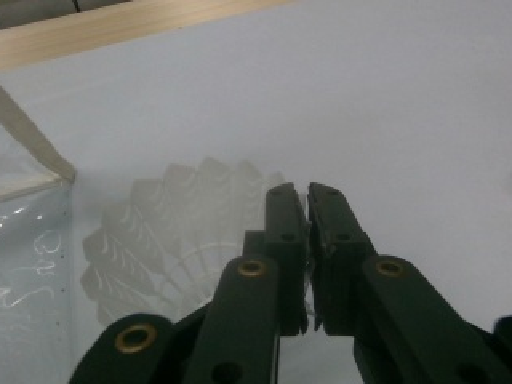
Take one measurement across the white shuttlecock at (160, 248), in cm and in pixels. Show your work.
Physical size ≈ 10.0 cm
Opposite edges: (108, 324), (220, 163)
Apparent size = √((220 - 108)² + (324 - 163)²) = 196 px
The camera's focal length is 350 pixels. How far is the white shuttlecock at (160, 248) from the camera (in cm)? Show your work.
Distance from the camera = focal length × physical size / apparent size = 350 × 10.0 / 196 = 17.9 cm
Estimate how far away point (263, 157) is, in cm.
20.8
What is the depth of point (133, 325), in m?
0.06
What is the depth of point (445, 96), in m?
0.23
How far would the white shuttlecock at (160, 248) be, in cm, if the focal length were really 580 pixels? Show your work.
Distance from the camera = focal length × physical size / apparent size = 580 × 10.0 / 196 = 29.6 cm
